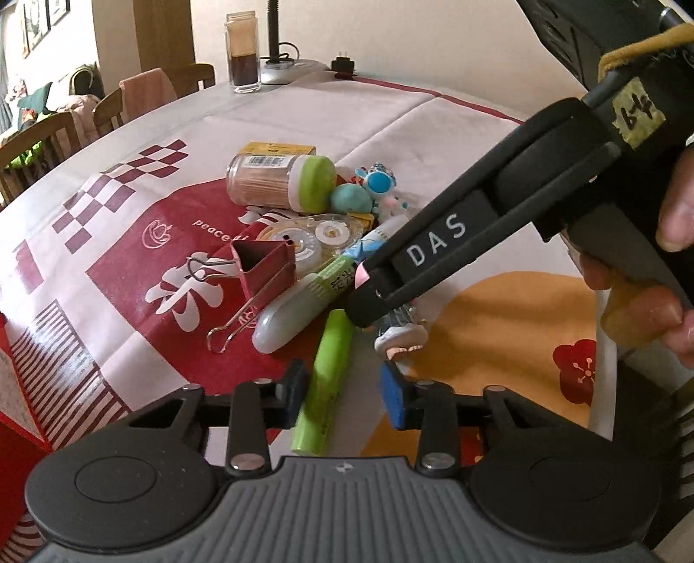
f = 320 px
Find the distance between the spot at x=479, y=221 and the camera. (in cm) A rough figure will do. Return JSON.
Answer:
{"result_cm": 7}
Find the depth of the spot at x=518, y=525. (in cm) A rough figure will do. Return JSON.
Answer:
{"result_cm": 4}
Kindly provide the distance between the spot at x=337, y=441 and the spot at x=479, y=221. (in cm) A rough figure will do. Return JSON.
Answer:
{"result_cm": 12}
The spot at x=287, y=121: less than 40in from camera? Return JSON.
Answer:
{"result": true}
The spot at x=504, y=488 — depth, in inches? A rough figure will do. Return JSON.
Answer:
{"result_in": 2}
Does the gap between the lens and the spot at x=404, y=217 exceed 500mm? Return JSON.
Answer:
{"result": false}
